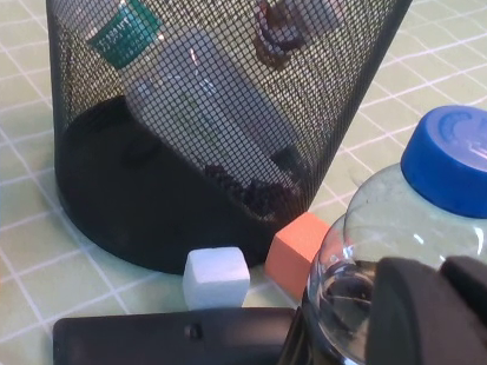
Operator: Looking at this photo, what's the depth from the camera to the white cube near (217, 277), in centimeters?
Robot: Close to 40.6 centimeters.
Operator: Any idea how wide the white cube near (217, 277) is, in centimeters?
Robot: It's about 3.9 centimeters across.
